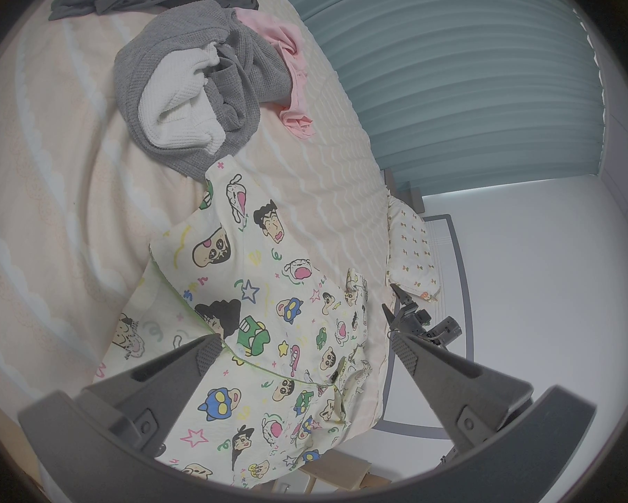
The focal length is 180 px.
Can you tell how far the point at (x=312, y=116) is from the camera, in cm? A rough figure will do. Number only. 41
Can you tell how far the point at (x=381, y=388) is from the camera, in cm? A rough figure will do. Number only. 69
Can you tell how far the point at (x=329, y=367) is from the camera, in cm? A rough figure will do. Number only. 35
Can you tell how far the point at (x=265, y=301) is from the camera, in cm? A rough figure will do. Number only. 22
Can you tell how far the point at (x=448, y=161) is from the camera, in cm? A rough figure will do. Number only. 119
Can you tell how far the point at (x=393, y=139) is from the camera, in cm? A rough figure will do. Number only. 120
